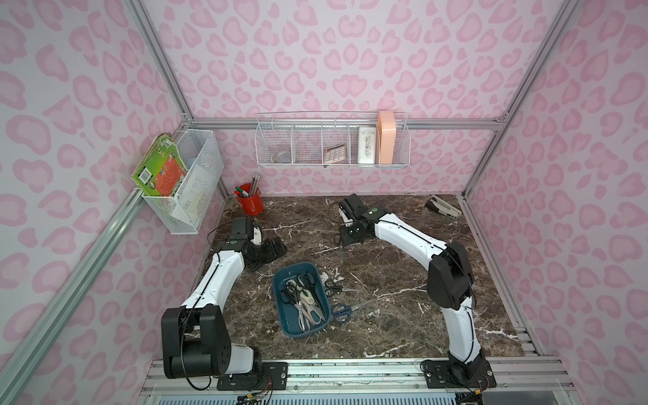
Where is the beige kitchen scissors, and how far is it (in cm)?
(303, 293), 90.0 cm
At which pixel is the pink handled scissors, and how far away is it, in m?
(314, 317), 0.857 m
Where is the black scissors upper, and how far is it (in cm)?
(307, 280), 92.9 cm
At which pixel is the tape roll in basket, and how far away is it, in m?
(279, 157), 0.949 m
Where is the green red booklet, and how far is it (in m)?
(159, 171), 0.729 m
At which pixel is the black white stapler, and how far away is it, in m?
(435, 204), 1.165 m
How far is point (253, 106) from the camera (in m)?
0.94
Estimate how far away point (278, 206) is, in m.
1.20
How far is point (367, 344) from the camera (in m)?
0.81
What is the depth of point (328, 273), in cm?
97.1
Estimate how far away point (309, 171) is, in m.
1.18
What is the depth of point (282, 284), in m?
0.93
